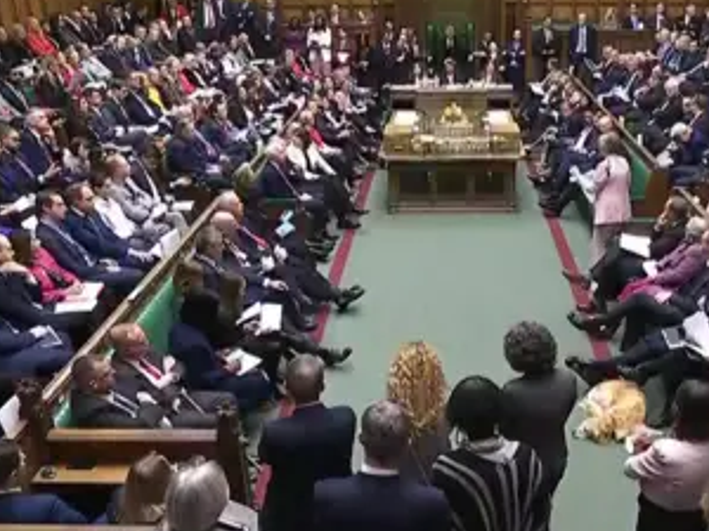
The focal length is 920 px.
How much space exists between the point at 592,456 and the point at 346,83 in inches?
432

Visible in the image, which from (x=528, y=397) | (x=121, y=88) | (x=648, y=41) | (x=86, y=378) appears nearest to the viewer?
(x=528, y=397)

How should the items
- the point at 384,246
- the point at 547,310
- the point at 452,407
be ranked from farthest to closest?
the point at 384,246, the point at 547,310, the point at 452,407

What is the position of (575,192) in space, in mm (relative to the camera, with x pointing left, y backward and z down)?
(-2589, -10560, -859)

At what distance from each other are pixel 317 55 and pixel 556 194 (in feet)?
27.0

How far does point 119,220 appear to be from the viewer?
797 cm

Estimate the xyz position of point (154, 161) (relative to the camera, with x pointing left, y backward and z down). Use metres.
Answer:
(2.05, -9.92, -1.08)

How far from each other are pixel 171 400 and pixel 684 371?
3.05 m

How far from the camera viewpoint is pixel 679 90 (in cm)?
1164

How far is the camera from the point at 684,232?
22.7 ft

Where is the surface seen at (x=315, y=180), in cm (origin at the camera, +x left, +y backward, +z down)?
(41, -1023, -93)

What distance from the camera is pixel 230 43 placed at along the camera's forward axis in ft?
58.2

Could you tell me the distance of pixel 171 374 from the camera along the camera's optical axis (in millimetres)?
5121

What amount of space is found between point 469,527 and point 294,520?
0.98 m

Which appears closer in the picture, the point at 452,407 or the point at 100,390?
the point at 452,407

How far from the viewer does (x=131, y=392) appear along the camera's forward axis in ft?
15.6

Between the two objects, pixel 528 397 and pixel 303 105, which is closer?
pixel 528 397

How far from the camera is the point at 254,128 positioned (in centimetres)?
1216

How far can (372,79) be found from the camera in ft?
59.3

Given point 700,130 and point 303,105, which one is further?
point 303,105

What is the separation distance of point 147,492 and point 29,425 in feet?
3.84

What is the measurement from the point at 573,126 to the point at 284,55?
25.6 feet

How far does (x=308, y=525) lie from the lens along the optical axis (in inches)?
147
